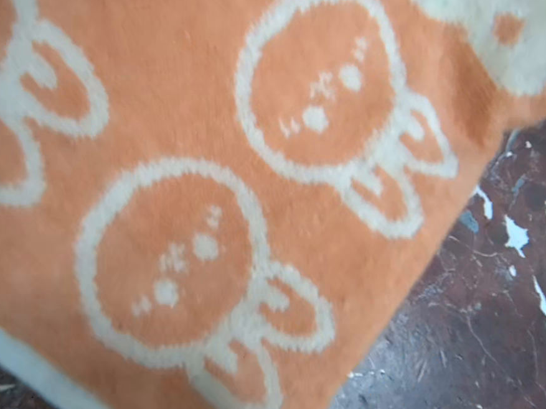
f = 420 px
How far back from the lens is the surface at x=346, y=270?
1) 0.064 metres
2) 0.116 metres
2

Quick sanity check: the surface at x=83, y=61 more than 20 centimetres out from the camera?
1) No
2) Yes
1

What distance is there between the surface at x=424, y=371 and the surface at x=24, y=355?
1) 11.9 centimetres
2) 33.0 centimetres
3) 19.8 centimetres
1

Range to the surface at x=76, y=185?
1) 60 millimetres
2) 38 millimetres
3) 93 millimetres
3

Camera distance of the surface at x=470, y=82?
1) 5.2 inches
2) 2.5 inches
1

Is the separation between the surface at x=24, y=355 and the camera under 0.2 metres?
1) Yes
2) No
1

